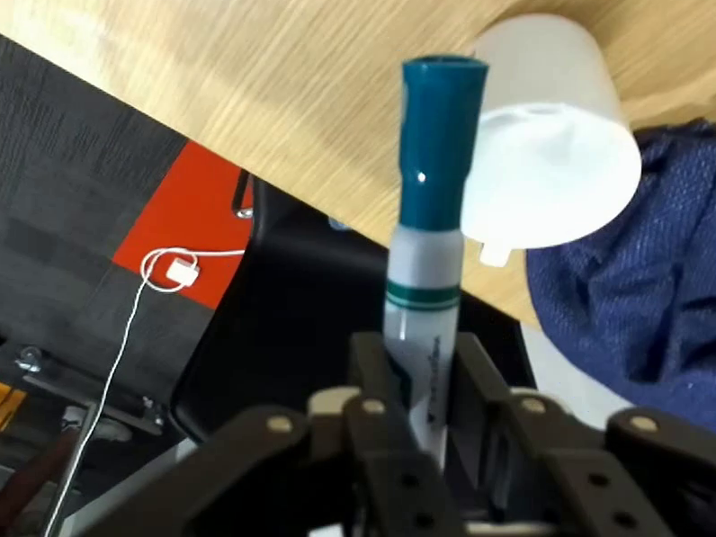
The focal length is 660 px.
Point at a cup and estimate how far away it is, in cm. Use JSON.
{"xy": [551, 160], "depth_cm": 30.4}
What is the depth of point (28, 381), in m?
2.609
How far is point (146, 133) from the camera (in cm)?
145.3
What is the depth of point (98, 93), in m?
1.385
